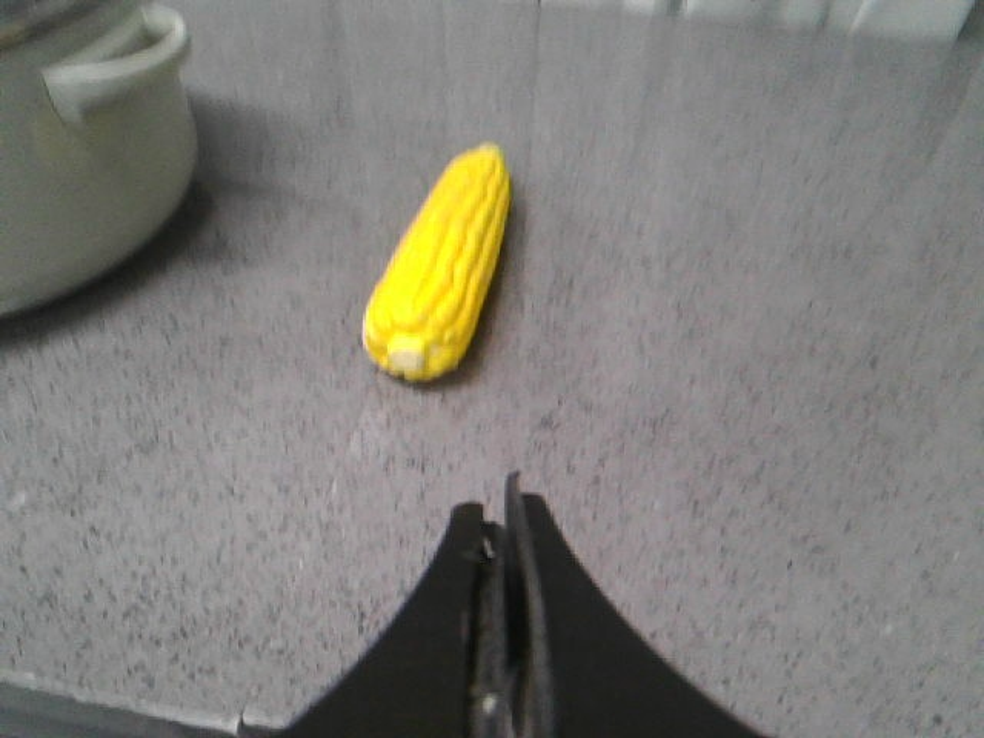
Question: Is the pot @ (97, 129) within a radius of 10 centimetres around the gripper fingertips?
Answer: No

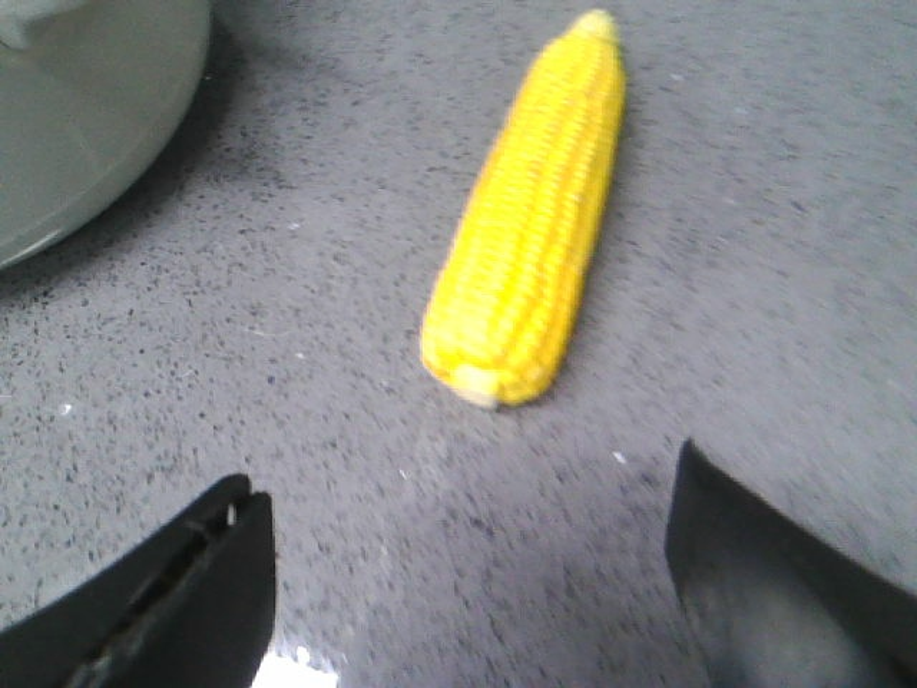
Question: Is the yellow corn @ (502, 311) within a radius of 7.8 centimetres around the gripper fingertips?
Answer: No

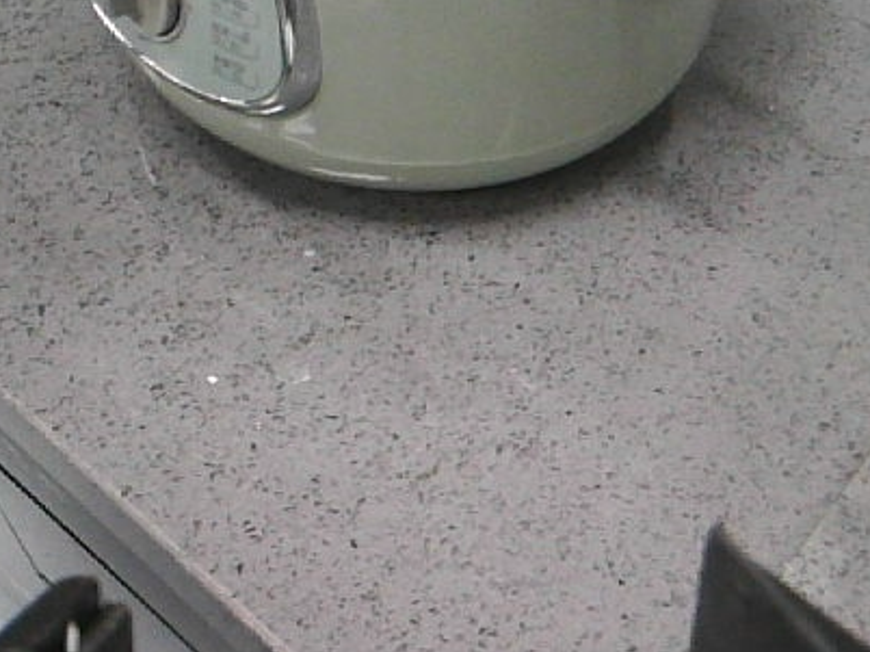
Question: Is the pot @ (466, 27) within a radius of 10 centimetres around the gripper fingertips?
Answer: No

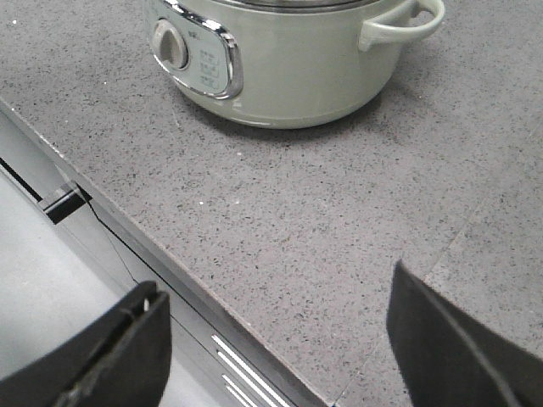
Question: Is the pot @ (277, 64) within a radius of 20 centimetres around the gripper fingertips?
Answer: No

